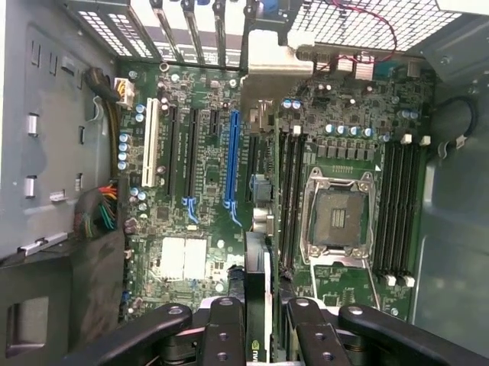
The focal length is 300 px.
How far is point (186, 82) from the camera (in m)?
0.301
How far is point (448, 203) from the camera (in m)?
0.287
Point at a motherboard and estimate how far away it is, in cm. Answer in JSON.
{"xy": [197, 162], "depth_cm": 30.5}
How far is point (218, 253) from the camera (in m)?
0.312
